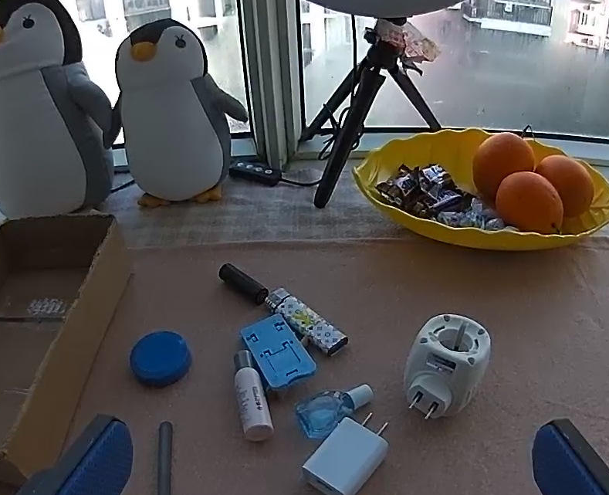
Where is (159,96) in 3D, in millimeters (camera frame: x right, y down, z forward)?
(-158, -166, 486)

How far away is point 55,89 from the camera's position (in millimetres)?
478

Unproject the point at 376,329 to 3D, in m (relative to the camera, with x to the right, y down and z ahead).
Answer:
(0.059, 0.068, 0.388)

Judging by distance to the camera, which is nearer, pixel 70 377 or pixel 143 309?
pixel 70 377

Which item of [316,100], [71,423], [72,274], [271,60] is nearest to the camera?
[71,423]

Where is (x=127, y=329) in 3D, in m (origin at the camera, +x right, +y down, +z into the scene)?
(-0.159, 0.071, 0.403)

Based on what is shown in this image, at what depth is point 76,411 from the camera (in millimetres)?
334

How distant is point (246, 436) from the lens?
30.6 cm

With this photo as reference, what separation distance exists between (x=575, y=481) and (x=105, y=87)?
64.1cm

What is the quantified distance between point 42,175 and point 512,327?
0.536m

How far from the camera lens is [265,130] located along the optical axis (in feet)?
1.940

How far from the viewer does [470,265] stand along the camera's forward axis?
0.445 meters

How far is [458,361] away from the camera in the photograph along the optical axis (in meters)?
0.294

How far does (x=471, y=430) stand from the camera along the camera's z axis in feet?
1.000

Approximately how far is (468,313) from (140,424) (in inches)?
11.19

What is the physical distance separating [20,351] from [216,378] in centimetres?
19.9

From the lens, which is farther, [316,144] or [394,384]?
[316,144]

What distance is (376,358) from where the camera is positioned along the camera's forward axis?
36.4cm

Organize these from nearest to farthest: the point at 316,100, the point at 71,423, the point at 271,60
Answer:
the point at 71,423 → the point at 271,60 → the point at 316,100

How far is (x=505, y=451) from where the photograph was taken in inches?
11.36

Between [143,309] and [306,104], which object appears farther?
[306,104]

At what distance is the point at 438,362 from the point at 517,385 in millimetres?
85
